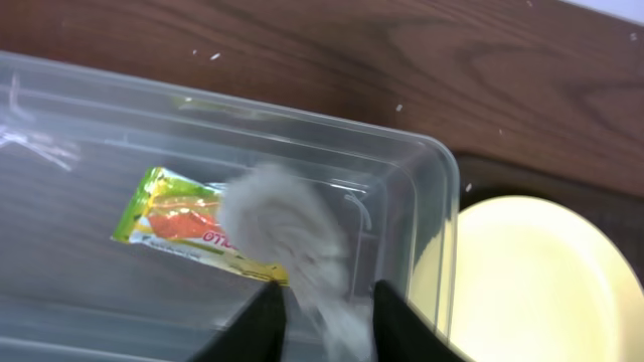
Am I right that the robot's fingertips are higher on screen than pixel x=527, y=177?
Nope.
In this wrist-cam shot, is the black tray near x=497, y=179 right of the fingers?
Yep
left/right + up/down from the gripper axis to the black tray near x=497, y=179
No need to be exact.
To center the black tray near x=497, y=179 on the tool axis, the gripper moves 147 mm right and 47 mm down.
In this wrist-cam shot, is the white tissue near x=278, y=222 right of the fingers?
Nope
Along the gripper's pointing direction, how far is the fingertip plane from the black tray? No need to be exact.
About 178 mm, forward only.
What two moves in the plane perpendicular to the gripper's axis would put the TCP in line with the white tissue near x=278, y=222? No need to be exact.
Move the gripper 32 mm left and 54 mm down.
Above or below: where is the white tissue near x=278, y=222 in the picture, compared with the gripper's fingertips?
In the picture, the white tissue near x=278, y=222 is above the gripper's fingertips.
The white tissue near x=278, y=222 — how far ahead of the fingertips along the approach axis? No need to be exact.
It's 122 mm.
